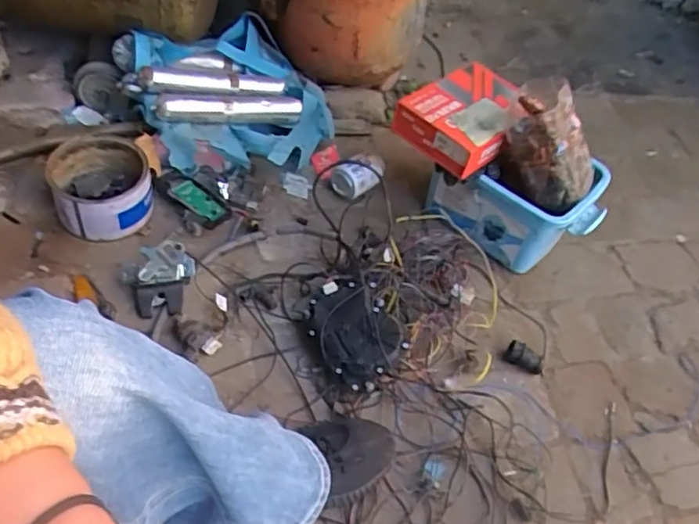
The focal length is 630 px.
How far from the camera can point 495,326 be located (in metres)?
1.001

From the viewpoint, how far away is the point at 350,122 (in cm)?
128.2

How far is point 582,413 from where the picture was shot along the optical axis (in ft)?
3.004

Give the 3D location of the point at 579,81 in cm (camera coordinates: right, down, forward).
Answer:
(59.1, -46.4, 162.7)

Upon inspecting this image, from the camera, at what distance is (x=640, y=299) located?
1081mm

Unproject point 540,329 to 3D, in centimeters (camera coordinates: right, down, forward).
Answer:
(29.8, 10.6, 98.8)

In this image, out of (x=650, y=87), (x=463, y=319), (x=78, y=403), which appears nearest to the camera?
(x=78, y=403)

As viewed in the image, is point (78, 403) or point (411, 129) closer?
point (78, 403)

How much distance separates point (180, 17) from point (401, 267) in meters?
0.569

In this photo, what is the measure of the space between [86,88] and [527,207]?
2.670 feet

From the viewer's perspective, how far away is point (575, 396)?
935 mm

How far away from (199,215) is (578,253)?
0.669m

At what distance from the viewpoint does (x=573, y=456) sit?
0.860 metres

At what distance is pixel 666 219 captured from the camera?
49.46 inches

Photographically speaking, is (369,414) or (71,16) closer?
(369,414)

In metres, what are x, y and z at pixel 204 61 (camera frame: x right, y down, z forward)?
(-0.270, -0.374, 1.162)

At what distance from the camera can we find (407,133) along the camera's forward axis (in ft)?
3.209

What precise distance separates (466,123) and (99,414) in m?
0.779

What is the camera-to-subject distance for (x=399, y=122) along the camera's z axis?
98.7 centimetres

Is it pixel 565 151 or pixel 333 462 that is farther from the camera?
pixel 565 151

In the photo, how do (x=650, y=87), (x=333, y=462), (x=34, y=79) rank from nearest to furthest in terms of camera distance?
(x=333, y=462)
(x=34, y=79)
(x=650, y=87)

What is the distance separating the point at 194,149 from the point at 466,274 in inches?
20.00

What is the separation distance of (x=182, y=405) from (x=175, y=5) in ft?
2.726
